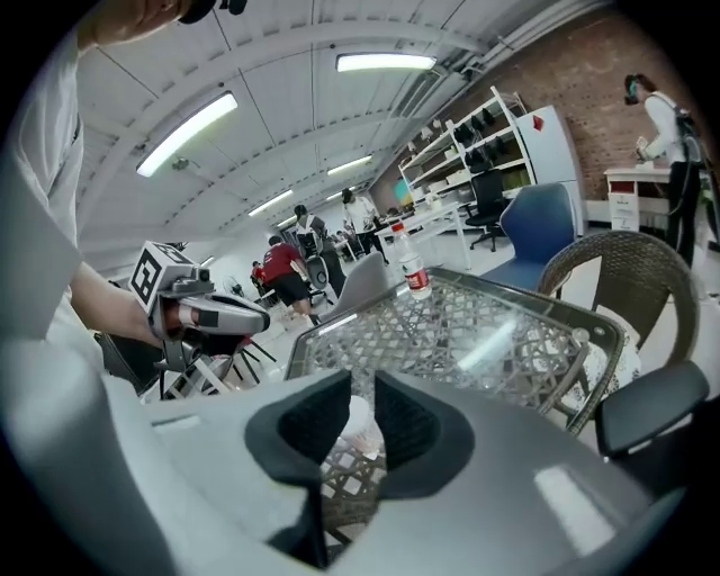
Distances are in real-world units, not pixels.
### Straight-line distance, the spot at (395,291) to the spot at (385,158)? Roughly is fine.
5.6 meters

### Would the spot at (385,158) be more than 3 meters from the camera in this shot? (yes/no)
yes

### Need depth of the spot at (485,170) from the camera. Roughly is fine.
1.8 meters

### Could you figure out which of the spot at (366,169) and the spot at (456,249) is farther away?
the spot at (366,169)

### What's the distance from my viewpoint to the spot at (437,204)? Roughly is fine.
1.7 meters

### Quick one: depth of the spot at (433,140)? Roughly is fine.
2.6 meters

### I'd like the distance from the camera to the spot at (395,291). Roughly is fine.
0.6 meters

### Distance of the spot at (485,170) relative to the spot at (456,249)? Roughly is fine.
1.3 meters

